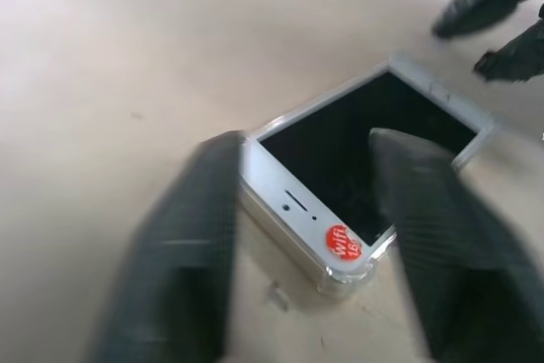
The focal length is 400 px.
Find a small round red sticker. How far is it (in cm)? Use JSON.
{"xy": [346, 247], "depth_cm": 11.6}
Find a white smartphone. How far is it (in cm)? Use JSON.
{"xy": [290, 180], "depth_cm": 12.8}
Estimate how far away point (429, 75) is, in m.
0.194
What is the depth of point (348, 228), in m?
0.120
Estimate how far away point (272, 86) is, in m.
0.162
